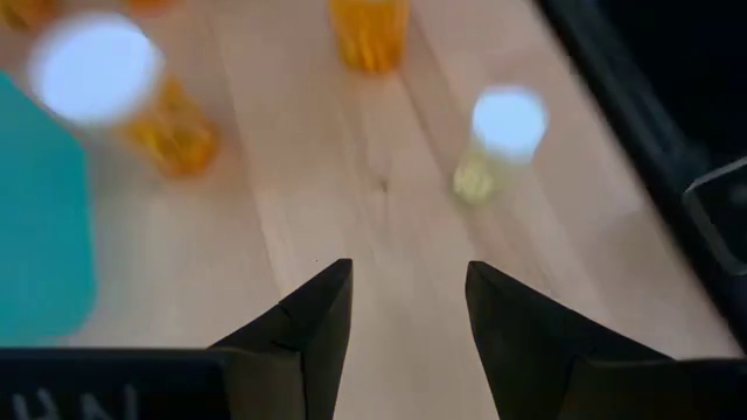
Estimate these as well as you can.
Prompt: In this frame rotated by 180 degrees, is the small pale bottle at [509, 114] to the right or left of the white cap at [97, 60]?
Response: left

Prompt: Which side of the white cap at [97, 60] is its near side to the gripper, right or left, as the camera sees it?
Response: right

